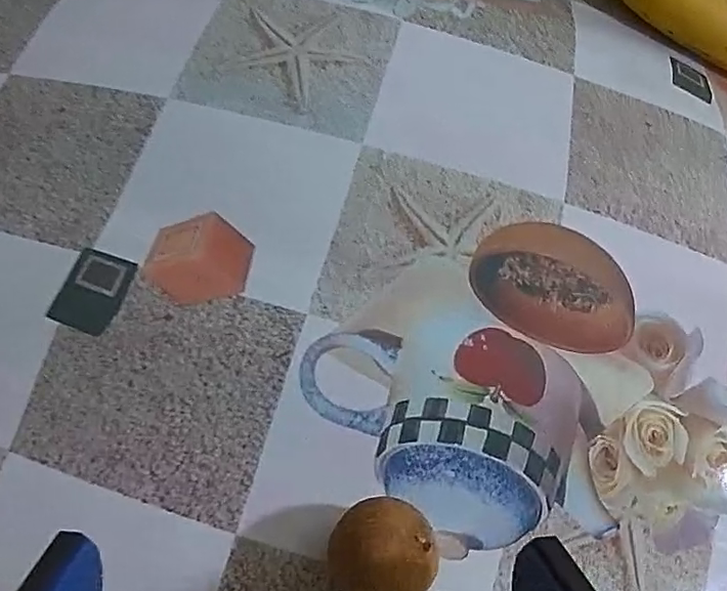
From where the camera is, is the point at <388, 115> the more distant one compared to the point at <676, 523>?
yes
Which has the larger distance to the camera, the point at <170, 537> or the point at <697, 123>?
the point at <697, 123>
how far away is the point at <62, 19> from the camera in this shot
207 mm
